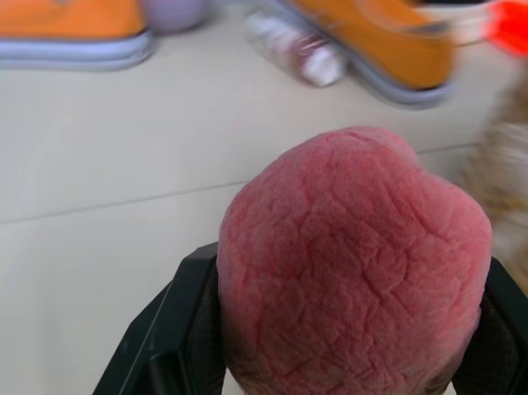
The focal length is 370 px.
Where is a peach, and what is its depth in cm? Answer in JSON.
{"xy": [354, 288], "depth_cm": 6.2}
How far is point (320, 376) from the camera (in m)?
0.064
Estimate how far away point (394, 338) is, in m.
0.061
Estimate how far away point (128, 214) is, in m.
0.227
